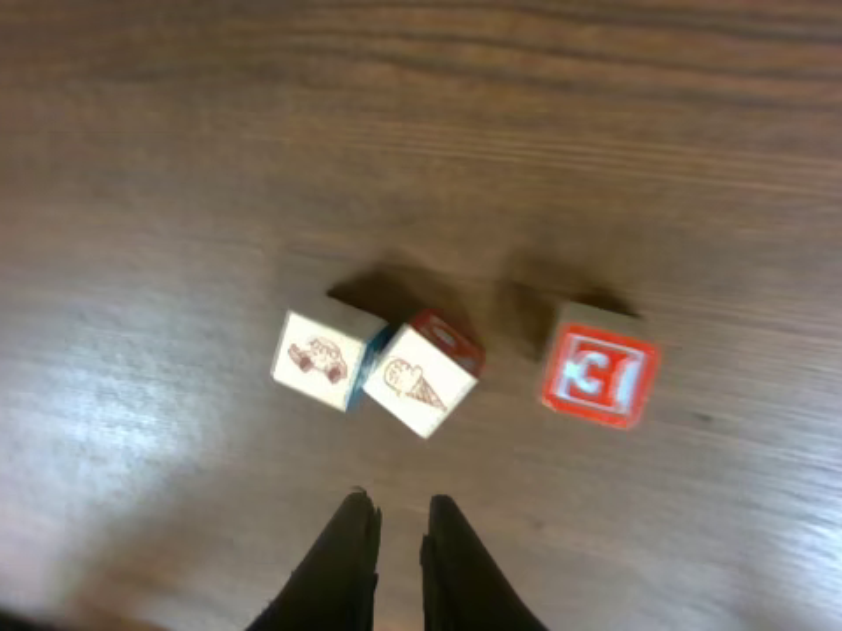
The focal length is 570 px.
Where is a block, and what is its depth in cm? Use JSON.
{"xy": [602, 360], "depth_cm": 17.9}
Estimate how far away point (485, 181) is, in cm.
20.5
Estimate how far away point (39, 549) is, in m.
0.318
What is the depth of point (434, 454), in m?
0.237
